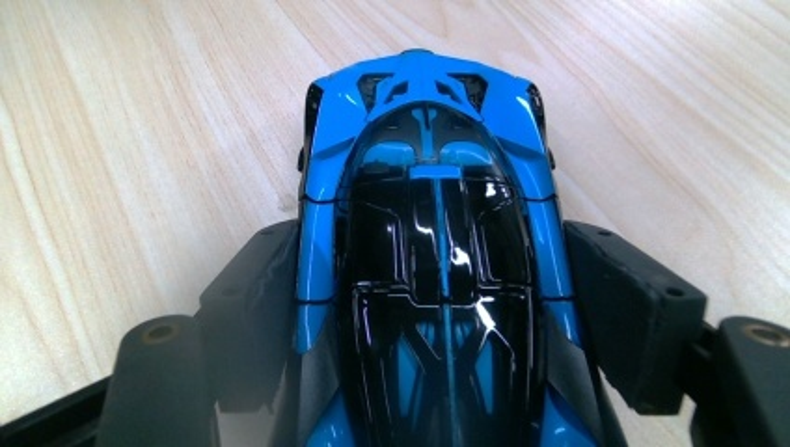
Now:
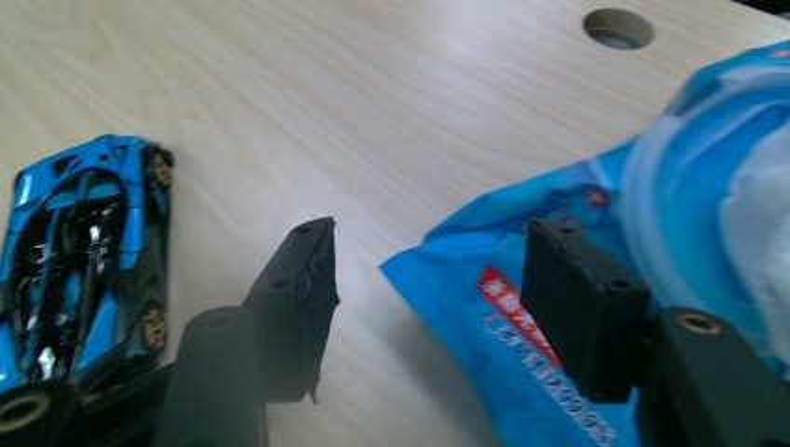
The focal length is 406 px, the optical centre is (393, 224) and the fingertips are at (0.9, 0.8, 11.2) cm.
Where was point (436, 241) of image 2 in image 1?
out of view
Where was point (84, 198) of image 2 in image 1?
[440, 160]
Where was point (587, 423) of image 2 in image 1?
out of view
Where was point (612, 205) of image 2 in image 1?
out of view
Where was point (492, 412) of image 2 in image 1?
out of view
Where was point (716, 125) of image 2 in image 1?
out of view
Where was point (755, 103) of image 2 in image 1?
out of view
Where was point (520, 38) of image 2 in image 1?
out of view
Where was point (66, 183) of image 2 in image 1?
[391, 122]
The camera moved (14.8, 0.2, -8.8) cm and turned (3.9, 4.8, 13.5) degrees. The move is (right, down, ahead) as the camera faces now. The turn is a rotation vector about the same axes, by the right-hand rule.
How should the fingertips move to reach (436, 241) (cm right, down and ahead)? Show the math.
In image 1: out of view, so can't triangulate
Depth by eye: about 15.0 cm
Right of the camera = (x - centre x) * depth / focal length = (436 - 393) * 15.0 / 406 = 1.6 cm
Down from the camera = (y - centre y) * depth / focal length = (241 - 224) * 15.0 / 406 = 0.6 cm
From the fingertips = (right, down, depth) - fingertips = (1.6, 0.6, 15.0) - (0.9, 0.8, 11.2) = (0.7, -0.2, 3.8) cm
Between the fingers? no
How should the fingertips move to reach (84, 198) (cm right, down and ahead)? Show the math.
In image 1: (440, 160)
Lens distortion: small
With the camera's turn undone = (440, 160) rotated by (-3.9, -4.8, -13.5) degrees = (393, 183)
Parallax in x = 393 - 84 = 309 px
Pixels from centre = 393 - 393 = 0 px
Depth = (focal length * move right - pixels from centre * move ahead) / parallax = (406 * 14.8 - 0 * (-8.8)) / 309 = (6008.8 - 0) / 309 = 6008.8 / 309 = 19.4 cm
Right of the camera = (x - centre x) * depth / focal length = (84 - 393) * 19.4 / 406 = -14.8 cm
Down from the camera = (y - centre y) * depth / focal length = (198 - 224) * 19.4 / 406 = -1.2 cm
From the fingertips = (right, down, depth) - fingertips = (-14.8, -1.2, 19.4) - (0.9, 0.8, 11.2) = (-15.7, -2.0, 8.2) cm
Between the fingers? no
